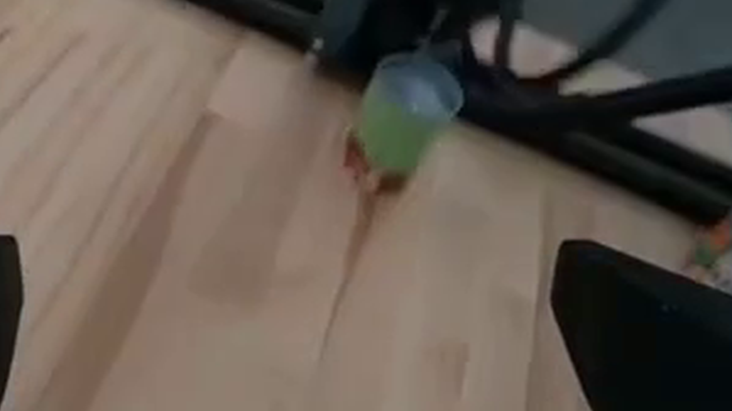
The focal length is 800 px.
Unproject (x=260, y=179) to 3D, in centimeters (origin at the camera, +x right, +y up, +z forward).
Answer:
(-7.7, 1.9, 57.4)

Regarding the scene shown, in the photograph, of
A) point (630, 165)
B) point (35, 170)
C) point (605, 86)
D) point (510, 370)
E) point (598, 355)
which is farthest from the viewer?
point (605, 86)

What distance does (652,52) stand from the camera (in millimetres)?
2733

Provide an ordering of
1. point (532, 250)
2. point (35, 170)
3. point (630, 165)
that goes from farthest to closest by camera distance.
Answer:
point (630, 165), point (532, 250), point (35, 170)

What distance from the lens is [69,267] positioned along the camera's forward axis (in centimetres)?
46.8

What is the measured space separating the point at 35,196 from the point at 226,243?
0.13 meters

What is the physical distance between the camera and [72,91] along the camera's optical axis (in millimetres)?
557

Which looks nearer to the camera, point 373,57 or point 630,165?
point 373,57

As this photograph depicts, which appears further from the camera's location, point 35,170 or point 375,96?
point 375,96

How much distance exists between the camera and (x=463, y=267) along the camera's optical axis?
596mm

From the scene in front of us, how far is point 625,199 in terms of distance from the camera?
0.72m

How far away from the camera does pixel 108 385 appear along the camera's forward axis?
17.12 inches

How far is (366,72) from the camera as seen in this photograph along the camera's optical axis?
68.0 cm

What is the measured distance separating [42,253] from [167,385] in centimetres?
11.3

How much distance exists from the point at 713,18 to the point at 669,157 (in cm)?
256.3

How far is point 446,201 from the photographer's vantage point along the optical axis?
0.63m

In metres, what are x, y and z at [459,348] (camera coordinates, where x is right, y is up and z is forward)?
(0.059, -0.093, 0.549)

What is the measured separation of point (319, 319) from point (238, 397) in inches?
3.17

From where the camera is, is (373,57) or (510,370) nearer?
(510,370)

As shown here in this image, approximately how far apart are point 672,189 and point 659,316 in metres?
0.68

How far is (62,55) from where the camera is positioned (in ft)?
1.89

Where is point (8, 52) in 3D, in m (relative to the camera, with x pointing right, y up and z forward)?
(-0.268, 0.114, 0.557)

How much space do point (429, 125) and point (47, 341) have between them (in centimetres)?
28.8
